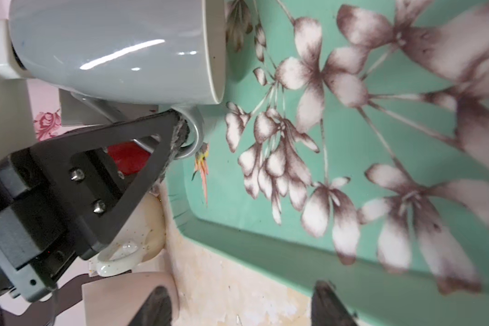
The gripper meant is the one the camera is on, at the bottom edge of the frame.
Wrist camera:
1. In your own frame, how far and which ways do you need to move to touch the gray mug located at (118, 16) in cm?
Left by 5.7 cm / up by 6.7 cm / forward by 8.4 cm
